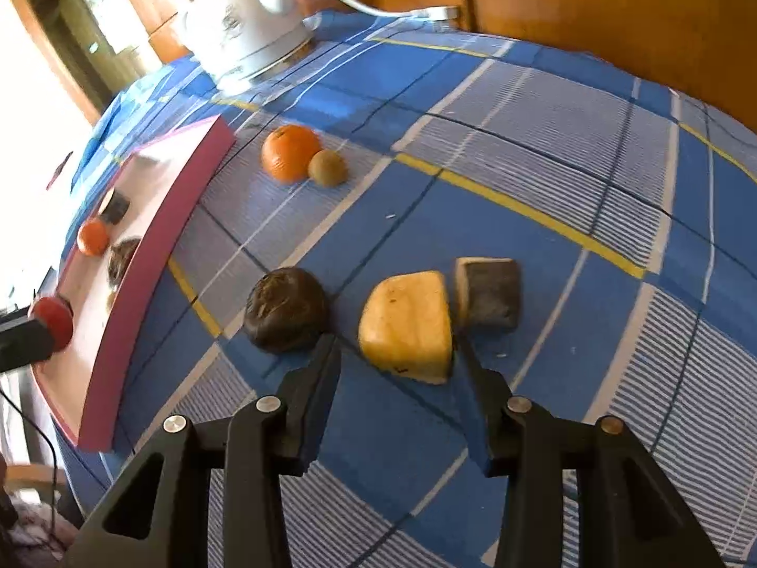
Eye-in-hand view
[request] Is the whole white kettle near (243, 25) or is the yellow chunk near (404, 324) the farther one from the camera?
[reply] whole white kettle
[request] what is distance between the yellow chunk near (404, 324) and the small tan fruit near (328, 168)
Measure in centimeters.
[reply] 11.7
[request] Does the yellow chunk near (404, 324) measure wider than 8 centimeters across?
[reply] no
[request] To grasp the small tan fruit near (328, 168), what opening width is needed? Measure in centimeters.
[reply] 2.4
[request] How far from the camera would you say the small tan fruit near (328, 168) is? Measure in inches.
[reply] 7.5
